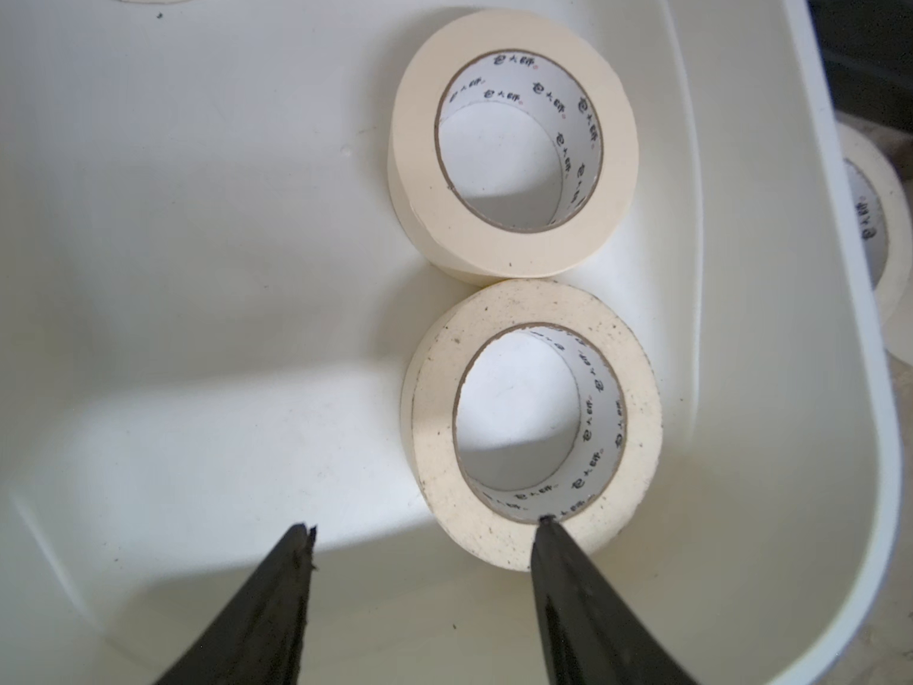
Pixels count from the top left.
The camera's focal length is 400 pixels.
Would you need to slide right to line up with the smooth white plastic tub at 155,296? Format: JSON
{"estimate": false}

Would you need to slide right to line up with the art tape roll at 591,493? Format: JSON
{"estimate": true}

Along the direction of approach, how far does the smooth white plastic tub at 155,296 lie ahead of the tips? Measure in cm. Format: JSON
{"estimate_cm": 10.8}

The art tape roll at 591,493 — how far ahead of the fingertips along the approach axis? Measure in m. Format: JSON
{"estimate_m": 0.064}

